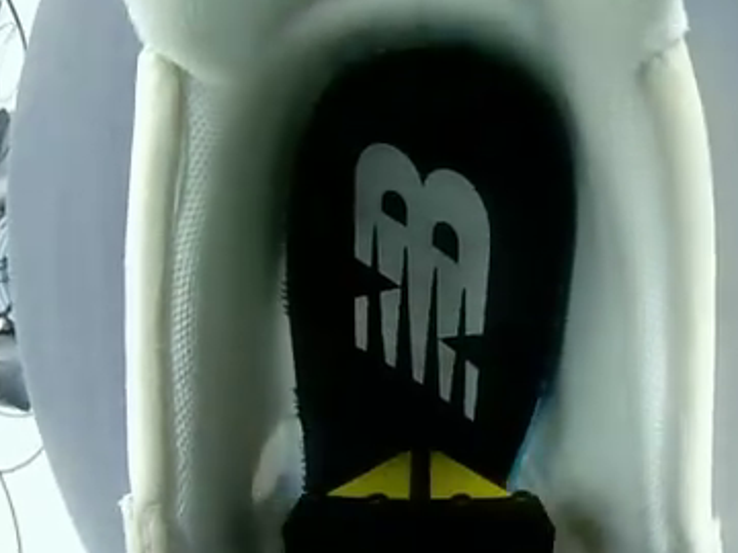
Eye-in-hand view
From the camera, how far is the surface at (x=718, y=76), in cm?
10.2 cm

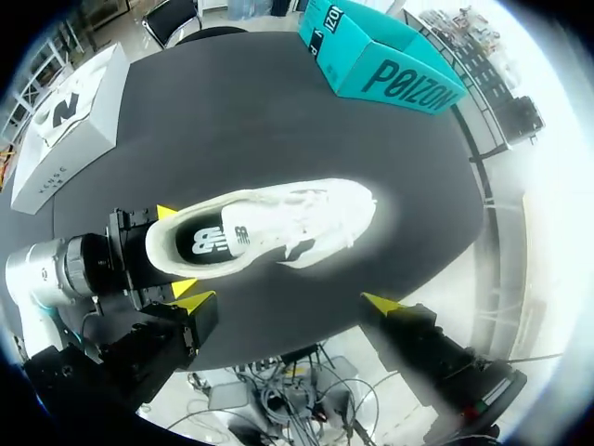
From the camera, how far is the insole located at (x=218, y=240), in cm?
22.6 cm

